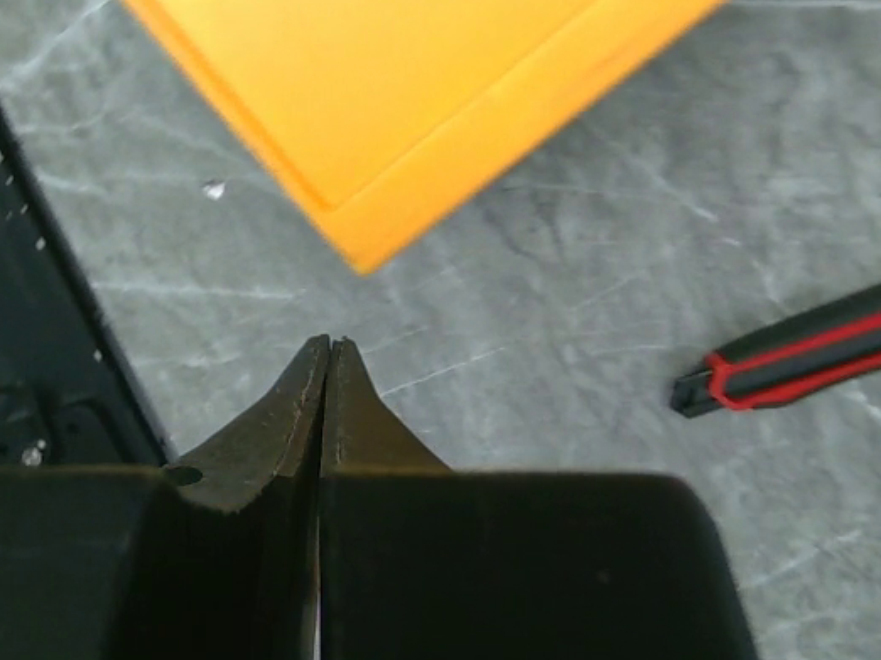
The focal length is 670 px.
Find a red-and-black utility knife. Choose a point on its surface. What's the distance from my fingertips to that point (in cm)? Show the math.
Where the fingertips would meet: pixel (329, 352), depth ~ 14.9 cm
Red-and-black utility knife: pixel (826, 345), depth ~ 26.7 cm
Ahead = object depth - fingertip depth = 26.7 - 14.9 = 11.8 cm
Right of the fingertips ~ 19.8 cm
Down from the fingertips ~ 1.2 cm
Straight-line distance = sqrt(ahead**2 + right**2 + down**2) = sqrt(11.8**2 + 19.8**2 + 1.2**2) = 23.1 cm
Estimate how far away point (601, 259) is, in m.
0.280
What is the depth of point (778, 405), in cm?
27.7
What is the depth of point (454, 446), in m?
0.312
